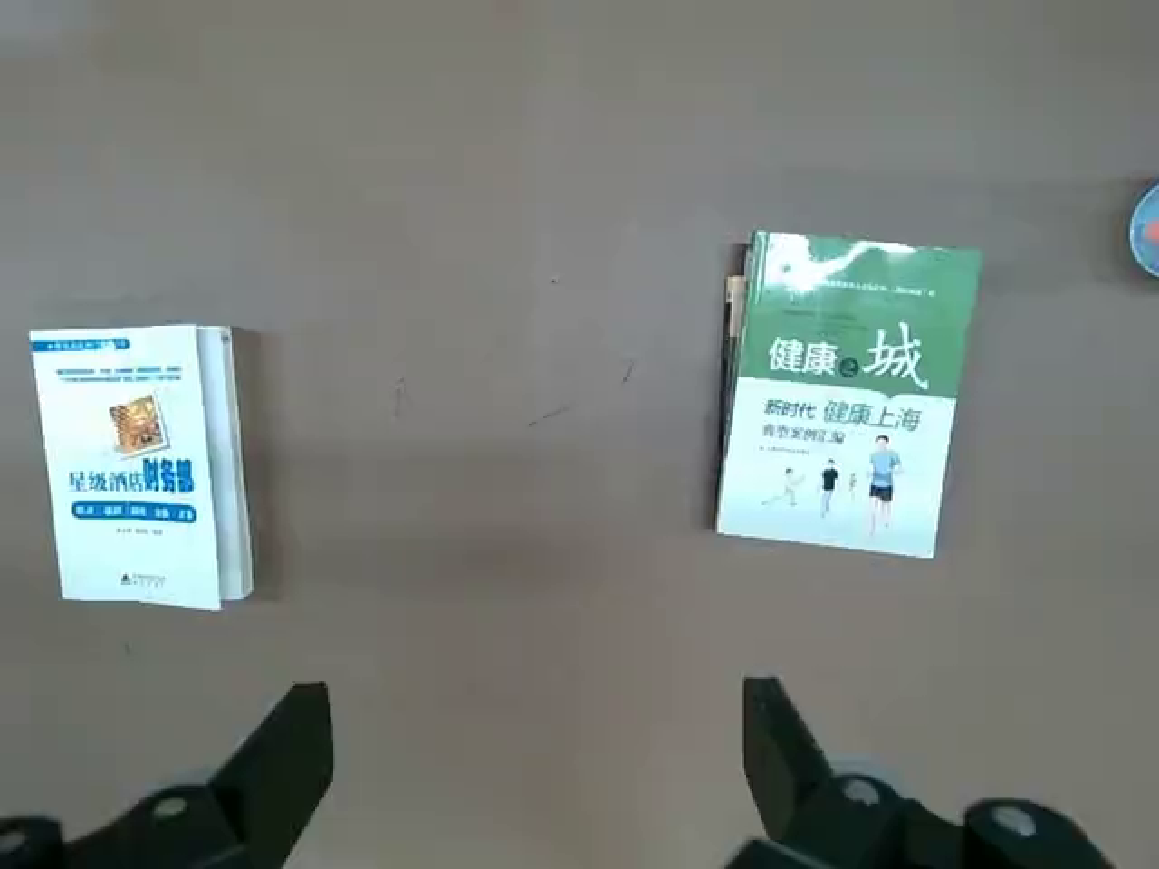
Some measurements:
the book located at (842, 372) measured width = 17.3 centimeters
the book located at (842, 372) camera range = 54.4 centimeters
